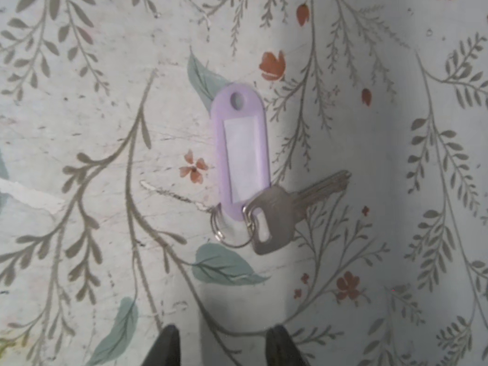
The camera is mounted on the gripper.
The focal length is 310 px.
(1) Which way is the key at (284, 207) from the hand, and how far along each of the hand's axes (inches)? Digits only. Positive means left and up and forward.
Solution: -1.0, 0.6, 1.8
